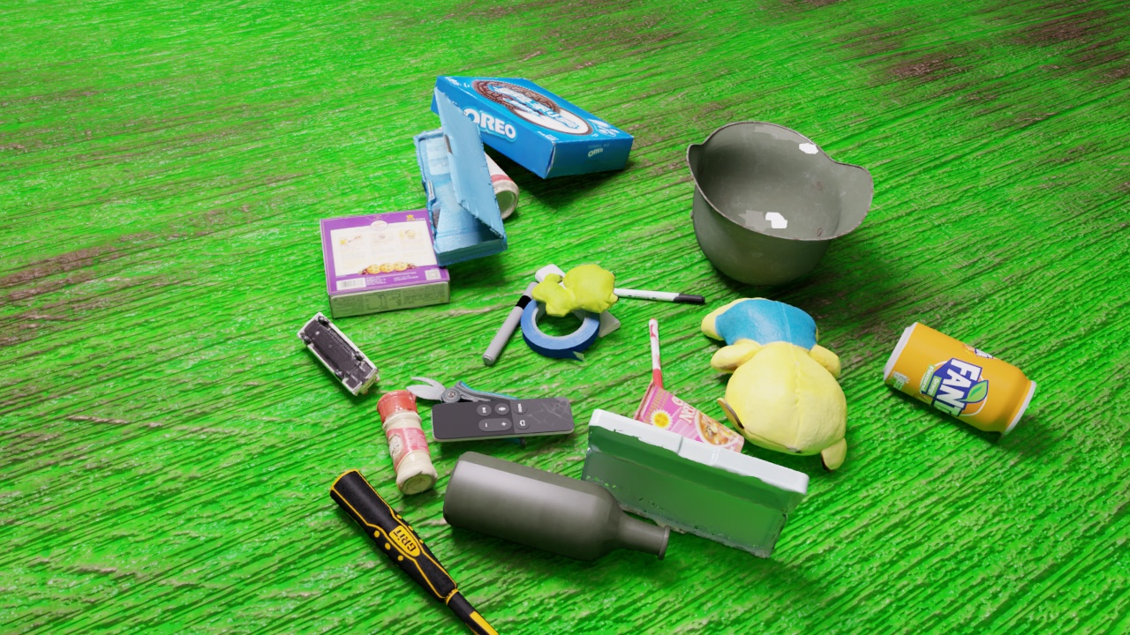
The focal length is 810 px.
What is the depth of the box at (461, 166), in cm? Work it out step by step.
Edges: (434, 88), (473, 259)
Real size ≈ 21.9 cm
Apparent size = √((473 − 434)² + (259 − 88)²) = 175 px
Depth = focal length × real size / apparent size = 810 × 21.9 / 175 = 101.4 cm
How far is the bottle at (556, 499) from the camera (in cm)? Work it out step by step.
Edges: (447, 485), (668, 543)
Real size ≈ 21.3 cm
Apparent size = √((668 − 447)² + (543 − 485)²) = 228 px
Depth = focal length × real size / apparent size = 810 × 21.3 / 228 = 75.7 cm
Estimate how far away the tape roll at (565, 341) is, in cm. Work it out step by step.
Edges: (520, 325), (599, 325)
Real size ≈ 9.4 cm
Apparent size = 599 − 520 = 79 px
Depth = focal length × real size / apparent size = 810 × 9.4 / 79 = 96.4 cm
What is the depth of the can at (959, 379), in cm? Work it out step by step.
Edges: (893, 349), (1024, 411)
Real size ≈ 16.4 cm
Apparent size = √((1024 − 893)² + (411 − 349)²) = 145 px
Depth = focal length × real size / apparent size = 810 × 16.4 / 145 = 91.6 cm
